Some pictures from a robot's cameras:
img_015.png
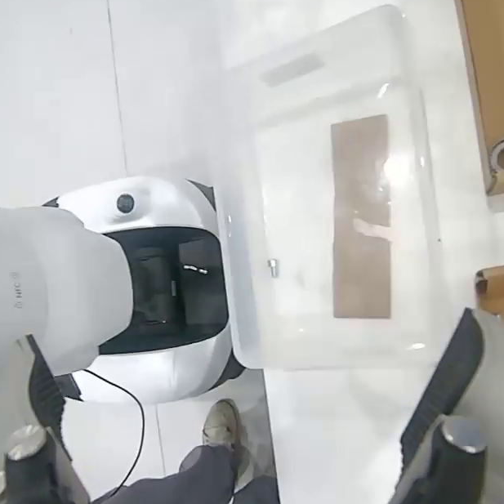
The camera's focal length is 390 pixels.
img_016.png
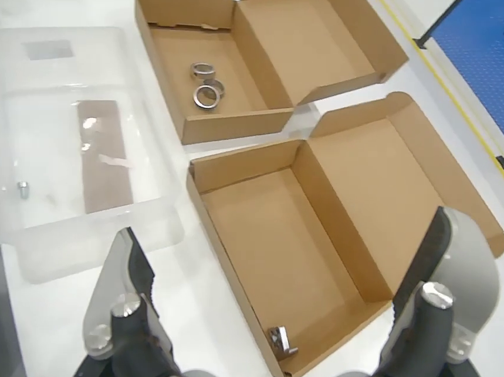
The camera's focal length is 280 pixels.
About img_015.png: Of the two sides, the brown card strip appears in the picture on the right.
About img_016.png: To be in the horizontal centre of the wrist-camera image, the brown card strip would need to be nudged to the right.
